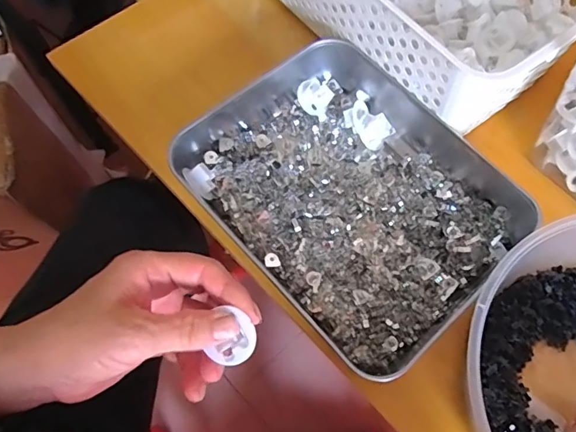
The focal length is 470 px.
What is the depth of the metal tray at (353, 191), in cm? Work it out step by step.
Edges: (234, 95), (456, 319)
Physical size: about 26.7 cm
Apparent size = sqrt((456 - 234)^2 + (319 - 95)^2) = 315 px
Distance from the camera = focal length * physical size / apparent size = 470 * 26.7 / 315 = 39.8 cm
